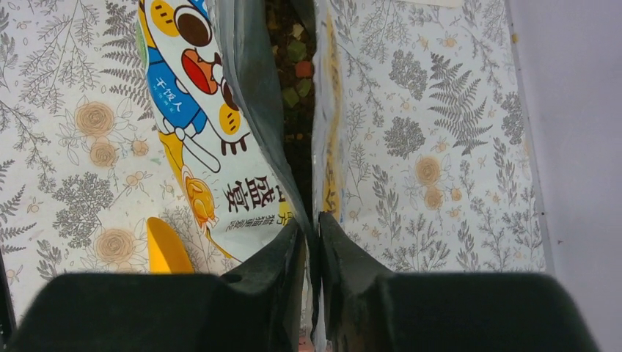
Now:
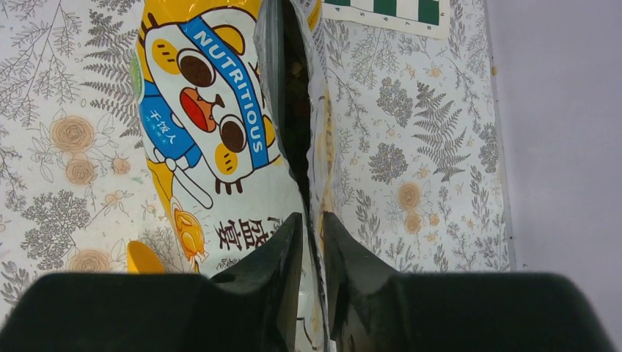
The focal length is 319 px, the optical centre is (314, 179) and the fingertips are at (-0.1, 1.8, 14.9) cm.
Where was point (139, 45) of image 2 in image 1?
[140, 10]
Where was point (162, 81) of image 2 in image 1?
[164, 45]
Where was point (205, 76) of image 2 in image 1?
[202, 34]
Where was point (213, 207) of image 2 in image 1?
[220, 170]
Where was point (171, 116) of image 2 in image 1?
[175, 83]
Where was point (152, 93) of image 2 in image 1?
[156, 60]
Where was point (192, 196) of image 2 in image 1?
[201, 162]
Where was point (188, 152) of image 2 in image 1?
[195, 118]
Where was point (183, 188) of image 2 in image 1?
[192, 155]
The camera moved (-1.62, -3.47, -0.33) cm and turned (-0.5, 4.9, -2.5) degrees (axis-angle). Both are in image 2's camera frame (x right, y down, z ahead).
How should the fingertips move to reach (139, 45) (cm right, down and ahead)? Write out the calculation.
In image 1: (140, 10)
Lens distortion: small
With the camera's turn undone = (140, 10) rotated by (0.5, -4.9, 2.5) degrees = (110, -11)
Shift in y = -11 − 45 = -56 px
Pixels from centre = -11 − 179 = -190 px
Depth = (focal length × move down − pixels from centre × move ahead) ÷ shift = (319 × (-3.47) − (-190) × (-0.33)) ÷ (-56) = (-1106.93 − 62.7) ÷ (-56) = -1169.63 ÷ (-56) = 20.9 cm
Right of the camera ≈ -11.6 cm
Down from the camera ≈ -8.9 cm
Offset = (right, down, depth) − fingertips = (-11.6, -8.9, 20.9) − (-0.1, 1.8, 14.9) = (-11.5, -10.7, 6.0) cm
Is that point where the fingertips would close? no
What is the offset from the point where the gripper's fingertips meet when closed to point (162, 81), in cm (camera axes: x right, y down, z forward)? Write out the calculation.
In image 1: (164, 45)
Lens distortion: small
With the camera's turn undone = (164, 45) rotated by (0.5, -4.9, 2.5) degrees = (135, 28)
Shift in y = 28 − 81 = -53 px
Pixels from centre = 28 − 179 = -151 px
Depth = (focal length × move down − pixels from centre × move ahead) ÷ shift = (319 × (-3.47) − (-151) × (-0.33)) ÷ (-53) = (-1106.93 − 49.83) ÷ (-53) = -1156.76 ÷ (-53) = 21.8 cm
Right of the camera = (x − centre x) × depth ÷ focal length = (162 − 314) × 21.8 ÷ 319 = -10.4 cm
Down from the camera = (y − centre y) × depth ÷ focal length = (81 − 179) × 21.8 ÷ 319 = -6.7 cm
Offset = (right, down, depth) − fingertips = (-10.4, -6.7, 21.8) − (-0.1, 1.8, 14.9) = (-10.3, -8.5, 6.9) cm
Is that point where the fingertips would close? no
